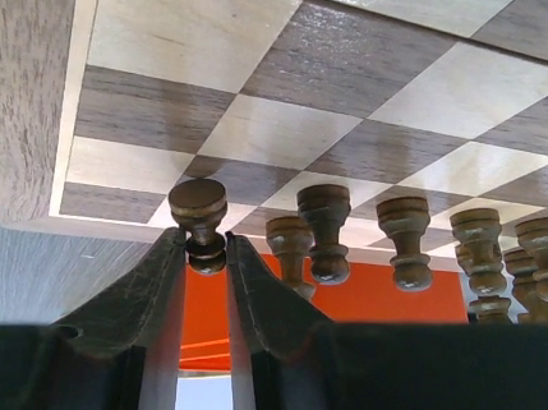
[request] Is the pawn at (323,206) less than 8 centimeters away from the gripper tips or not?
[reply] Yep.
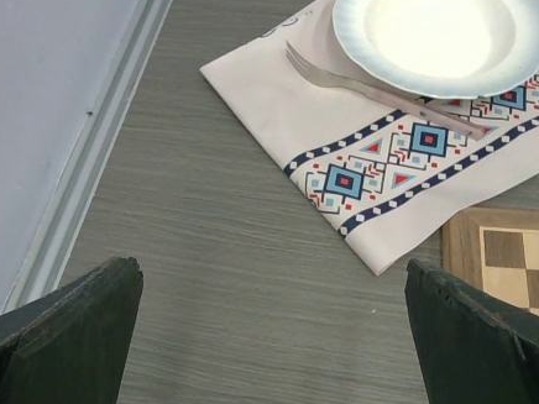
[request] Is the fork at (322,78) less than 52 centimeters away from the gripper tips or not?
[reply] Yep.
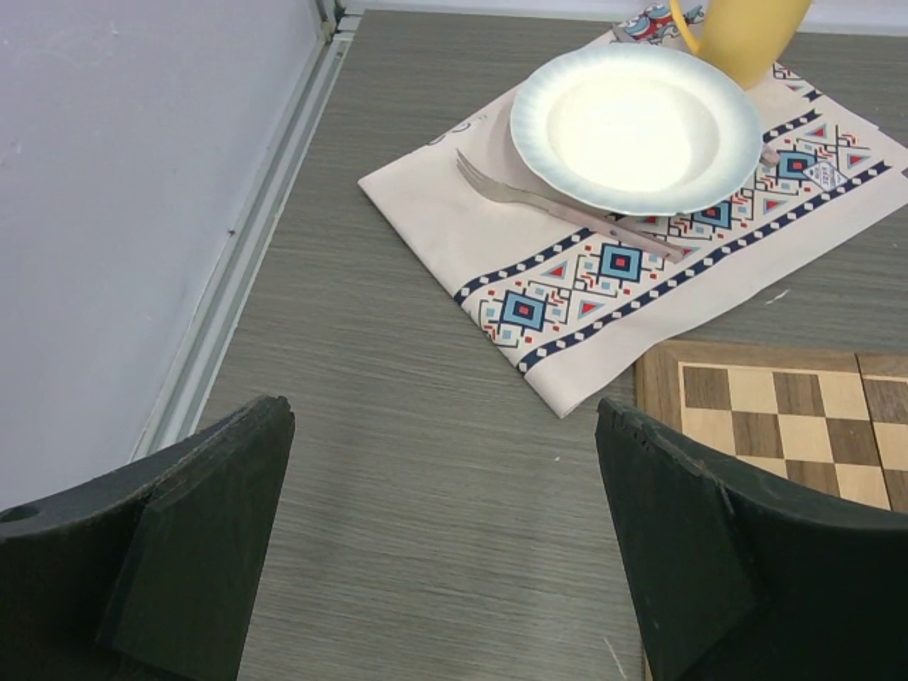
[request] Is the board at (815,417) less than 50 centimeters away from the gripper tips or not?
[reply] Yep.
